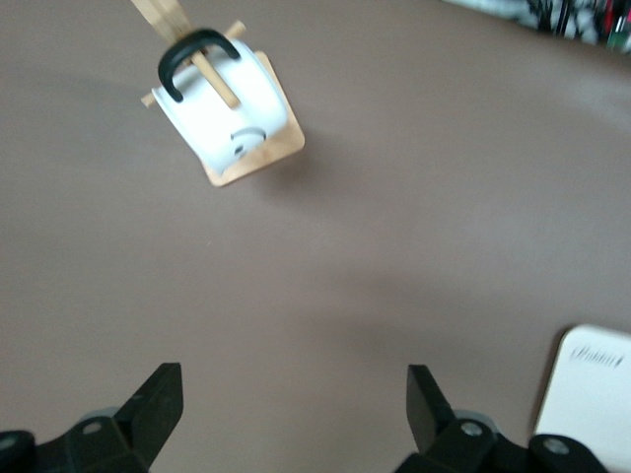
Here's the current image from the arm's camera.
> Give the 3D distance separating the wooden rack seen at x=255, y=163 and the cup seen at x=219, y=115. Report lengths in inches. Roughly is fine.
11 in
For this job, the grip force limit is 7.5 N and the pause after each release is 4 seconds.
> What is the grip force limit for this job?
7.5 N
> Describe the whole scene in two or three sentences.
A white mug with a black handle and a simple face drawn on it is at a light wooden stand on a plain brownish-grey surface. A white object with rounded corners and dark script lettering sits at the lower right, and a cluttered patch of mixed colours shows in the top right corner. Two black gripper jaws reach in from the bottom edge.
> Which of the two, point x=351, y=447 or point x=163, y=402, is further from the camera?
point x=351, y=447
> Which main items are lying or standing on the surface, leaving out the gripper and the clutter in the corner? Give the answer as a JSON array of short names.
["white mug with black handle", "wooden stand", "white object with script lettering"]
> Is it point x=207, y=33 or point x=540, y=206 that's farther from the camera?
point x=540, y=206
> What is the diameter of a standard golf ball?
A standard golf ball is about 43 millimetres in diameter.
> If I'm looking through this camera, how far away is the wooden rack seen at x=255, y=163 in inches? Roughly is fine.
23 in
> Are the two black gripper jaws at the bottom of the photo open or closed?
Open
